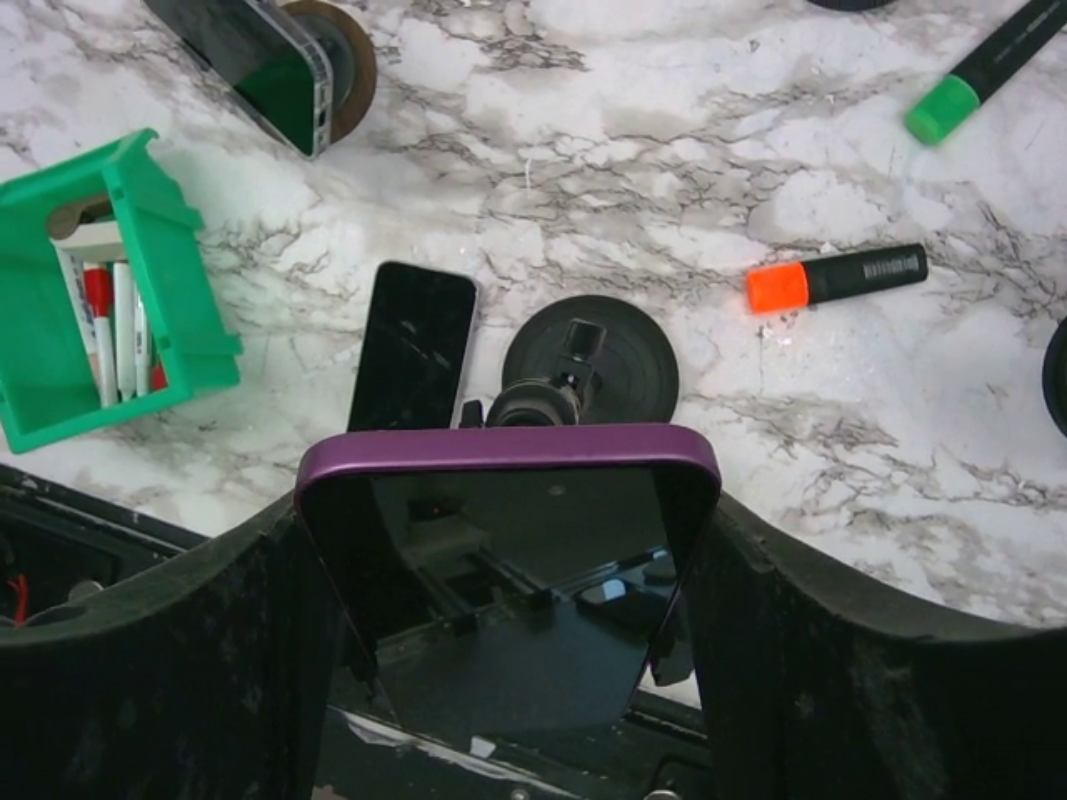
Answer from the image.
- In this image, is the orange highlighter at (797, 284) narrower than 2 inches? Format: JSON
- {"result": true}
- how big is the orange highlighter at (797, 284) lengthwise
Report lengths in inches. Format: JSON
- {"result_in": 4.2}
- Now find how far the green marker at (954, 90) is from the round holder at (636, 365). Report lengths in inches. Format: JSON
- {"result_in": 9.6}
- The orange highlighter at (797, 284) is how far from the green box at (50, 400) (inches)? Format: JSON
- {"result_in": 18.6}
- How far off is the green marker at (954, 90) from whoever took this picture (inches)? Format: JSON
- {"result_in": 14.9}
